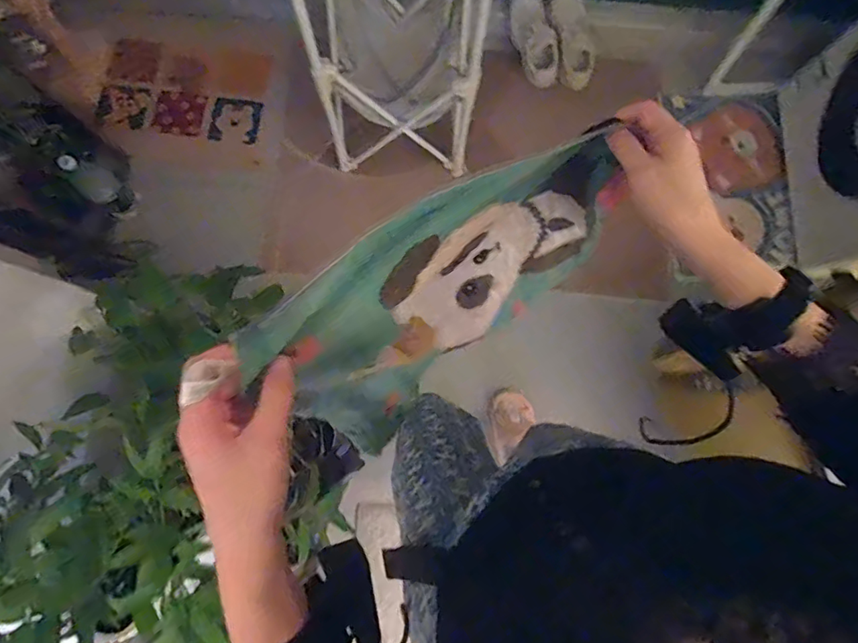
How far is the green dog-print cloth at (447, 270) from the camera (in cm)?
51.0
